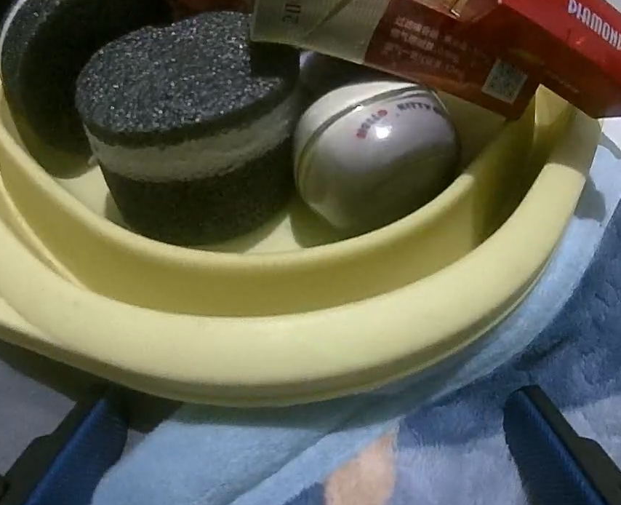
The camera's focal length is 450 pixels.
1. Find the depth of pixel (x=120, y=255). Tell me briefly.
The camera is separated from pixel (x=120, y=255) by 3.5 inches.
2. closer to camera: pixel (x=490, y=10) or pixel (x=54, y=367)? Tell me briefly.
Measured from the camera, the closer of pixel (x=490, y=10) and pixel (x=54, y=367) is pixel (x=490, y=10).
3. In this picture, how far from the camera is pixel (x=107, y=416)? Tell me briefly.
The distance between the lens and pixel (x=107, y=416) is 3.6 inches.
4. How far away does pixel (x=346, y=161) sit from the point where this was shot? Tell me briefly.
Pixel (x=346, y=161) has a depth from the camera of 3.7 inches.
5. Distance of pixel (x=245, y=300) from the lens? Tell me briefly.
Pixel (x=245, y=300) is at a depth of 3.4 inches.
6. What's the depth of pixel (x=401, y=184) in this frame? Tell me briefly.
Looking through the camera, pixel (x=401, y=184) is about 3.9 inches away.
